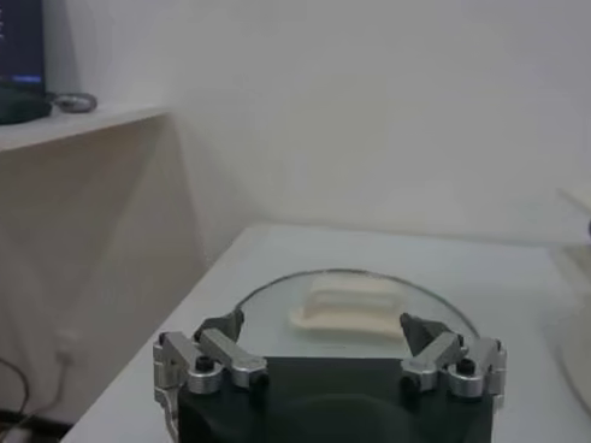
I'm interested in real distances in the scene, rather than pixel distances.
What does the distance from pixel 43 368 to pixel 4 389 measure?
0.190 meters

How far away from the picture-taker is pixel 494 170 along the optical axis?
2.063ft

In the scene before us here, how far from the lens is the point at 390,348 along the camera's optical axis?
0.420 meters

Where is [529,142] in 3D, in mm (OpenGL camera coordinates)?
(365, 123, -603)

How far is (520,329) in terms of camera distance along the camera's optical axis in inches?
17.60

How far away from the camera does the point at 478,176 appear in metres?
0.638

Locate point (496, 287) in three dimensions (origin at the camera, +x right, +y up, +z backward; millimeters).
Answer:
(275, -90, -530)

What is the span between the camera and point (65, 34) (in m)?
0.717

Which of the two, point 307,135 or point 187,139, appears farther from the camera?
point 187,139

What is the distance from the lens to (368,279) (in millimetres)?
419

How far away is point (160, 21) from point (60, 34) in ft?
0.654

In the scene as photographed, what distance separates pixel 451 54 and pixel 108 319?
90.1 centimetres

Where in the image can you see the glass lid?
(360,315)

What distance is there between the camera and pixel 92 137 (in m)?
0.775

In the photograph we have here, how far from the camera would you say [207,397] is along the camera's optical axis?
0.142 metres

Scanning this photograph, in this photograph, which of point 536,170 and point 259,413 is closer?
point 259,413

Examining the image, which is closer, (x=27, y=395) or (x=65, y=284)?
(x=65, y=284)

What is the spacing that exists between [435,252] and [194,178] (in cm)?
45.5
